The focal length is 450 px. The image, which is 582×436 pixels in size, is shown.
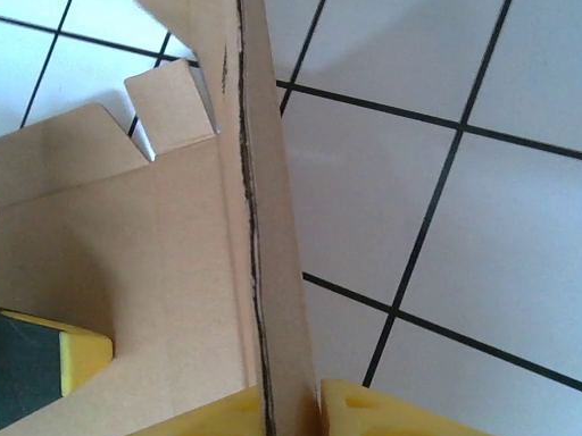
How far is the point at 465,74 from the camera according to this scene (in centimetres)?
23.3

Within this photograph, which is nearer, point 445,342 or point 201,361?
point 445,342

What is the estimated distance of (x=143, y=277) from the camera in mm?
278

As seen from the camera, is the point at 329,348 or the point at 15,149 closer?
the point at 329,348

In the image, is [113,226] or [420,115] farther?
[113,226]

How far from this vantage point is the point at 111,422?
266 millimetres

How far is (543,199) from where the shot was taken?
0.210m

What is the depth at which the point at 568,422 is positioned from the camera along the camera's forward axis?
0.625 ft

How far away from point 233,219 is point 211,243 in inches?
0.78

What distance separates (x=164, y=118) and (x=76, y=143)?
7.2cm

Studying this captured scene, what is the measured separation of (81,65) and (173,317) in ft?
0.648

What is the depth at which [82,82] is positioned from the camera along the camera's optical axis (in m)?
0.324

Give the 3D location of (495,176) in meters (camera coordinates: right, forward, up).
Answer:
(0.100, 0.220, 0.020)

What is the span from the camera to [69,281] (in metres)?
0.296

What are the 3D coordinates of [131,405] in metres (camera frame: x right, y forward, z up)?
(-0.096, 0.264, -0.113)

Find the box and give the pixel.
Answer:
[262,246]

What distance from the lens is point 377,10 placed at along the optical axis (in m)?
0.256

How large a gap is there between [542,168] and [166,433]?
0.209 meters
